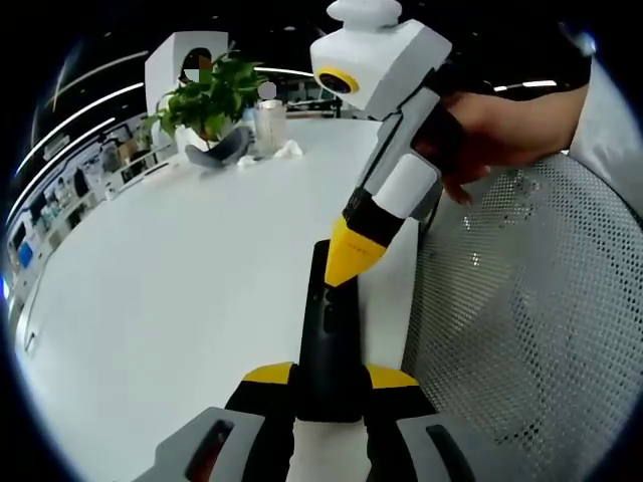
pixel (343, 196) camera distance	288 millimeters
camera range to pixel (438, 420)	50 millimeters
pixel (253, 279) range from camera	177 millimeters
